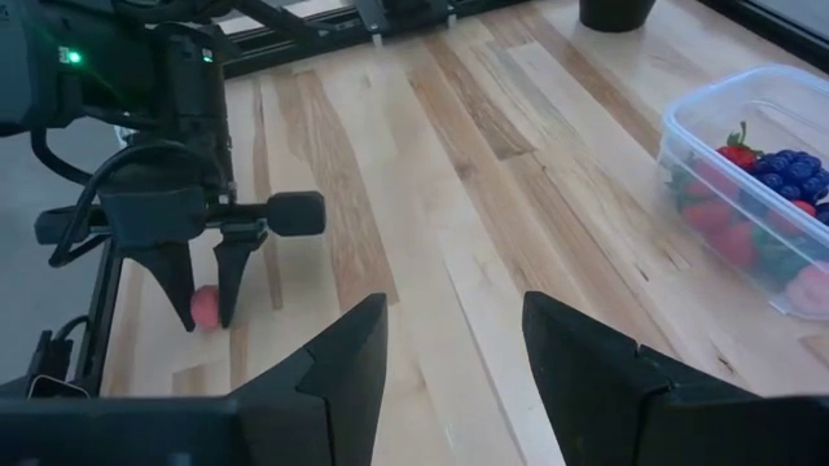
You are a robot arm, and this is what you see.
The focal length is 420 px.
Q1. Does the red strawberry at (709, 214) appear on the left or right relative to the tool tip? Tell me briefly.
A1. Relative to my fingers, the red strawberry at (709, 214) is on my right.

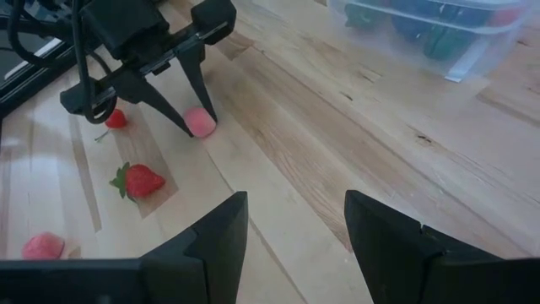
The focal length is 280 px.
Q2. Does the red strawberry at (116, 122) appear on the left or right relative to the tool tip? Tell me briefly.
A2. Relative to my fingers, the red strawberry at (116, 122) is on my left.

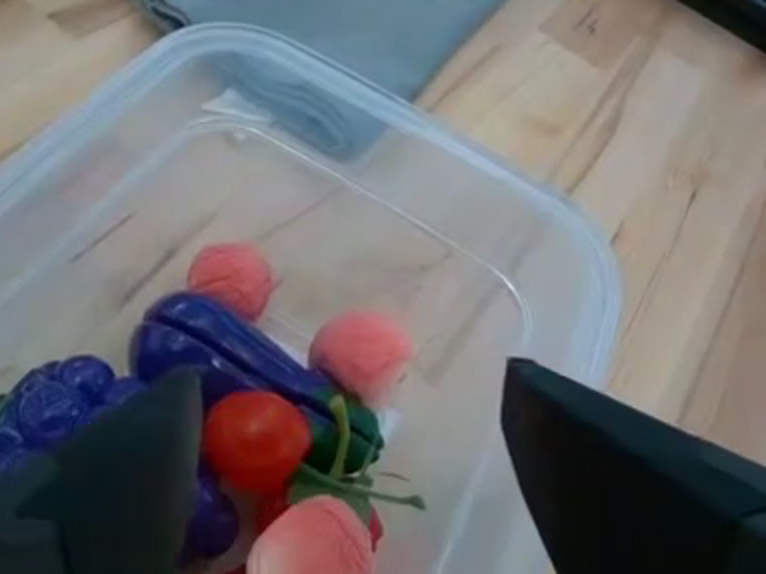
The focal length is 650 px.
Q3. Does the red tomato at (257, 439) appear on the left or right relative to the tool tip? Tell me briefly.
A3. Relative to my fingers, the red tomato at (257, 439) is on my left.

